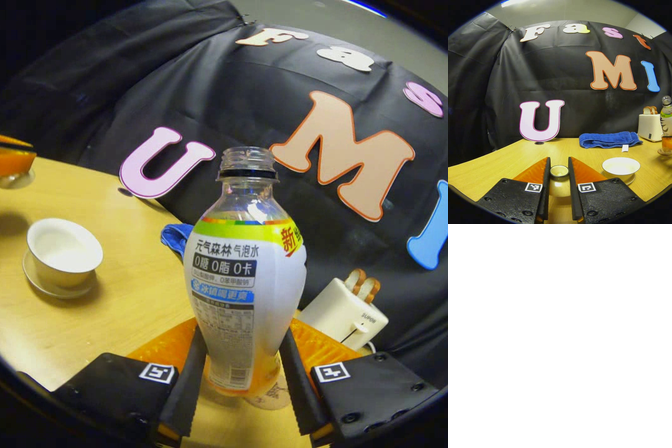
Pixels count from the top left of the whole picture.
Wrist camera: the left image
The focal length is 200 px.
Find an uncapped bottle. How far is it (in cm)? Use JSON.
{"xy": [245, 274], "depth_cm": 7.4}
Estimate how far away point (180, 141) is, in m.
0.701
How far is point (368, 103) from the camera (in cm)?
48.7
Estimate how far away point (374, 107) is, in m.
0.482
